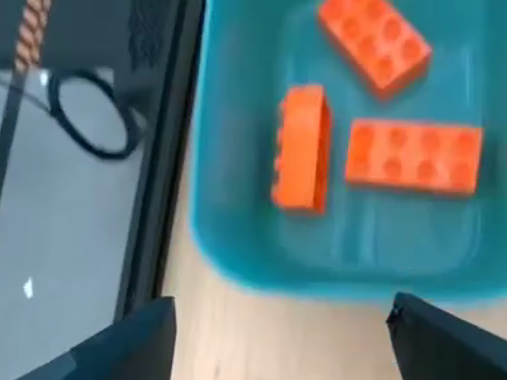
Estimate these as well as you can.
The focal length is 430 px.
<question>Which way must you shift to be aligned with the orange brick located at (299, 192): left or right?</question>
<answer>I'd say right.</answer>
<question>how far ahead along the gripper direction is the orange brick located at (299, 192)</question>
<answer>10.6 centimetres or so.</answer>
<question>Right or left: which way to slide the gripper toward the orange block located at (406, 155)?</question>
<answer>Easy: right.</answer>
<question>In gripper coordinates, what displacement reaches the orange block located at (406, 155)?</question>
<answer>The gripper should go 6.5 centimetres right, 2.6 centimetres up and 10.7 centimetres forward.</answer>
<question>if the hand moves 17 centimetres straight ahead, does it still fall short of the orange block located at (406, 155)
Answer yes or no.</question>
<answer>No</answer>
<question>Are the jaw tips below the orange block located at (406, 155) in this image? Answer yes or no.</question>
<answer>Yes.</answer>
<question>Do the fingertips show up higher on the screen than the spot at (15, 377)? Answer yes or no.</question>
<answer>Yes.</answer>
